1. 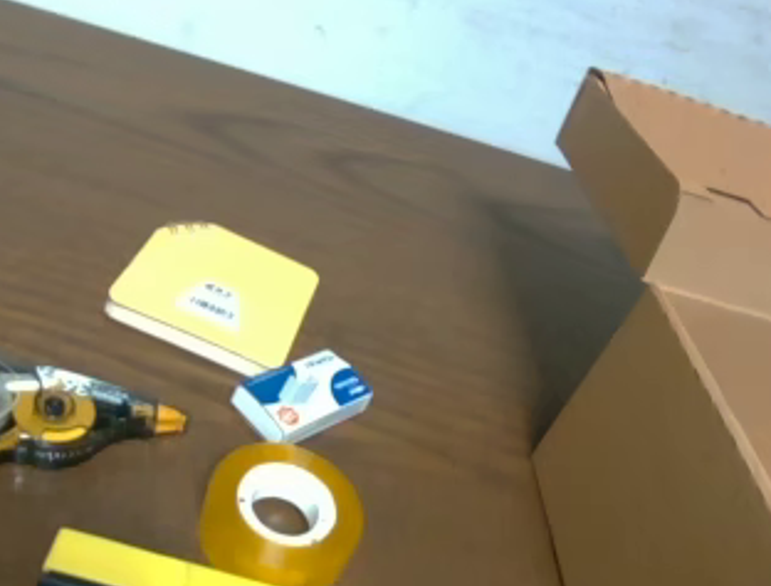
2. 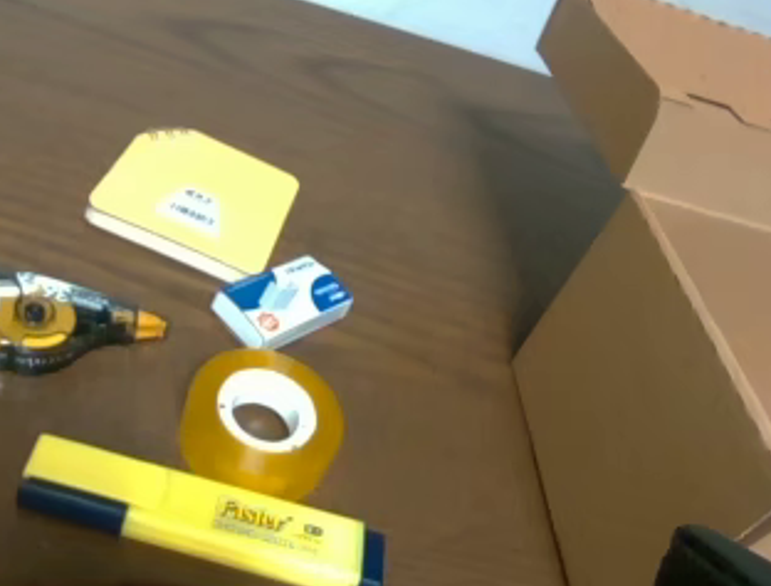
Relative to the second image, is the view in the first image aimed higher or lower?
Higher.
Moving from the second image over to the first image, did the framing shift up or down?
Up.
